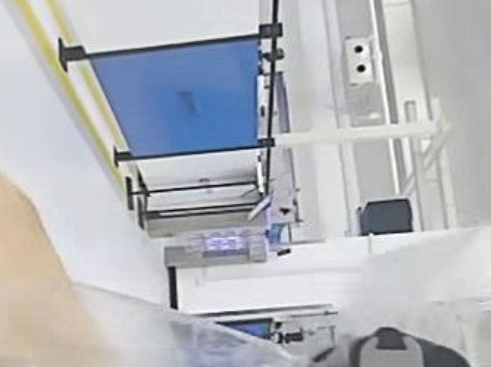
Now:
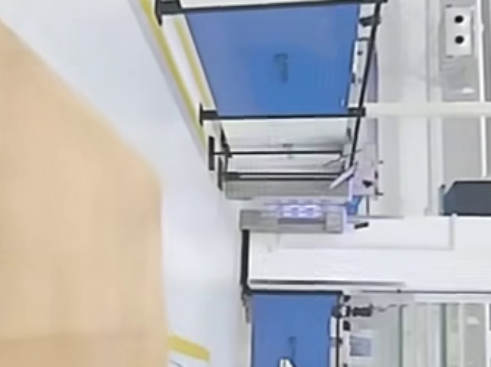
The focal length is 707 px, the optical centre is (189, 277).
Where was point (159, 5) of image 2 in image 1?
[63, 52]
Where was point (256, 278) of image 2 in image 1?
[186, 312]
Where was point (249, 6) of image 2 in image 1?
[150, 48]
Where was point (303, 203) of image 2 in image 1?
[225, 235]
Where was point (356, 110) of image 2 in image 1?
[266, 141]
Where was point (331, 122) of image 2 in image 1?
[243, 154]
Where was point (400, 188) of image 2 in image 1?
[319, 213]
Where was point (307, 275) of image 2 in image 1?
[237, 305]
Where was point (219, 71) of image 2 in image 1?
[129, 112]
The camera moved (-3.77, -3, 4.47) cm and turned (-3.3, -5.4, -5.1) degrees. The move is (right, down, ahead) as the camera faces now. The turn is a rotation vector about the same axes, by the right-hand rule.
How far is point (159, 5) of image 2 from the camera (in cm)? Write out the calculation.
Match in image 1: (63, 52)
Lens distortion: small
Without the rotation = (63, 52) rotated by (3.3, 5.4, 5.1) degrees = (151, 2)
Parallax in x = 151 - 159 = -8 px, too small to triangulate
Depth by eye: about 343.6 cm
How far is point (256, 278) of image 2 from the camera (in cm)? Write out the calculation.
Match in image 1: (186, 312)
Lens distortion: small
Without the rotation = (186, 312) rotated by (3.3, 5.4, 5.1) degrees = (251, 274)
Parallax in x = 251 - 256 = -5 px, too small to triangulate
Depth by eye: about 669.4 cm
